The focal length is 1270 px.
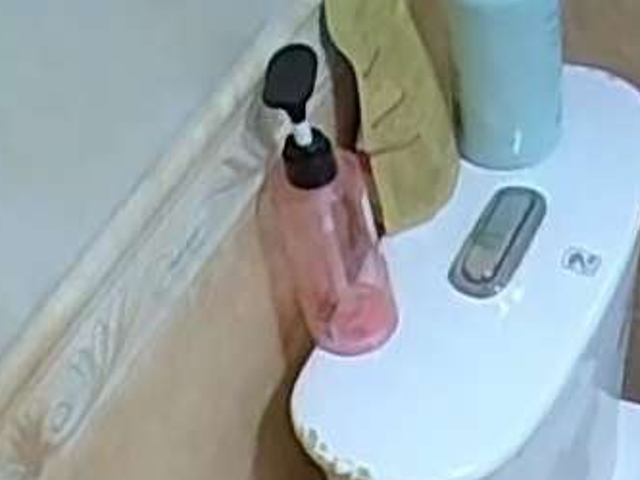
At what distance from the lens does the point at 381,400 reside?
3.069 ft

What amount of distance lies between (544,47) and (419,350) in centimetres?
23.8

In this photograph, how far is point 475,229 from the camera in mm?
880

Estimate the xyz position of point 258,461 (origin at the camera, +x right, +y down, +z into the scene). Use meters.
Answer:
(-0.043, 0.155, 0.885)

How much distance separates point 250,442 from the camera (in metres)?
0.863

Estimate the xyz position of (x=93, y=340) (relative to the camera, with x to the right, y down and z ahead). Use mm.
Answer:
(-112, 50, 628)

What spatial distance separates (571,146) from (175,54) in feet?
1.126

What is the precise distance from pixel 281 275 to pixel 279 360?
0.079 metres

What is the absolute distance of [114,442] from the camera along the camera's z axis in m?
0.678

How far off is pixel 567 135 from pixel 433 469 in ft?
0.873

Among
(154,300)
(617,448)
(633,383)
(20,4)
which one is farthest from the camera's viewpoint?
(633,383)

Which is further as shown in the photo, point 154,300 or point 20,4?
point 154,300

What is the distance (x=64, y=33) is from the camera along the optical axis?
21.51 inches

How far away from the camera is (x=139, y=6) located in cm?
61.3

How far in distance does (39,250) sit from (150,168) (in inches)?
3.46

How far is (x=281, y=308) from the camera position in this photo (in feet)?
2.666

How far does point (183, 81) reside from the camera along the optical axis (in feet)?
2.130

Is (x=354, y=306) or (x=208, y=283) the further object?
(x=354, y=306)

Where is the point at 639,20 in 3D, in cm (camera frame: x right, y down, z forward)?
(26.8, -18.5, 106.2)

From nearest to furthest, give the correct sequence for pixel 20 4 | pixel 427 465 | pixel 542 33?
pixel 20 4
pixel 542 33
pixel 427 465

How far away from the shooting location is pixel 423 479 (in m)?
0.932

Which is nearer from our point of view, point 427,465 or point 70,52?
point 70,52

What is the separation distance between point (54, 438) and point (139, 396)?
0.080 m
